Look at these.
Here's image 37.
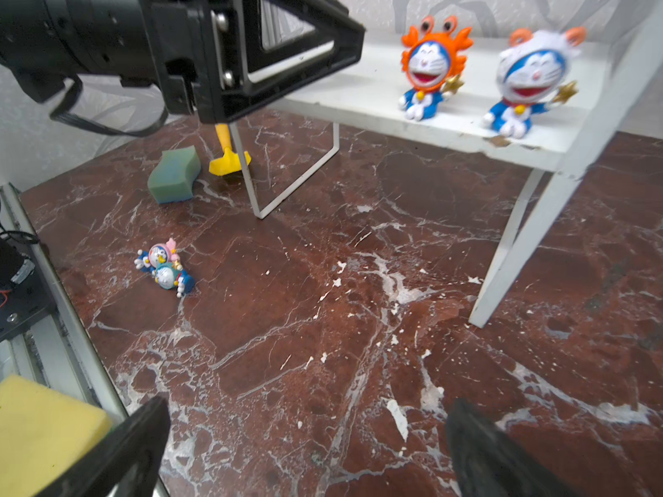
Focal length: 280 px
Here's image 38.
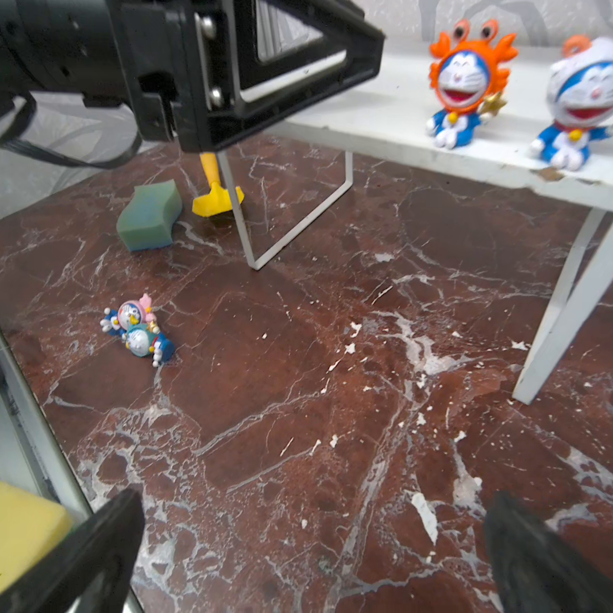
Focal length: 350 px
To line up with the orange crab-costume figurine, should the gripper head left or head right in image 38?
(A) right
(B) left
(A) right
